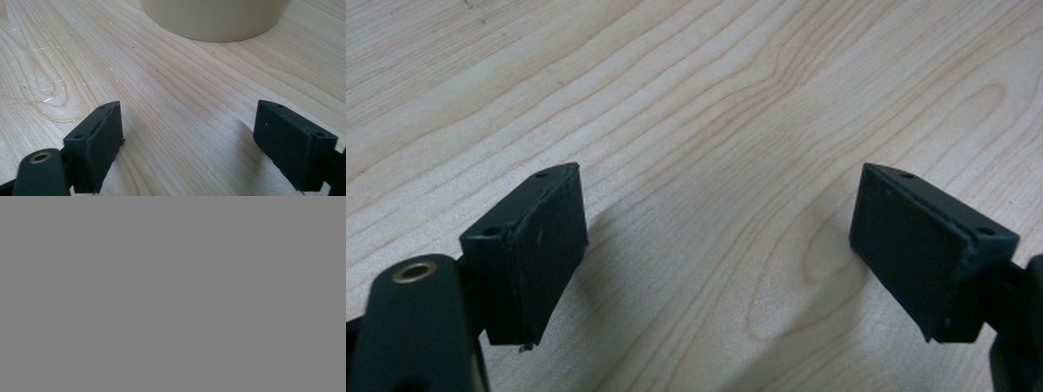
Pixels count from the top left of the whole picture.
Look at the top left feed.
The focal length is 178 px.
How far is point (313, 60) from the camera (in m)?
0.130
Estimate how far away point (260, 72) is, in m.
0.125
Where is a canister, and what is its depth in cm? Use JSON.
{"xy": [216, 19], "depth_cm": 12.1}
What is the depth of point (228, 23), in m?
0.124
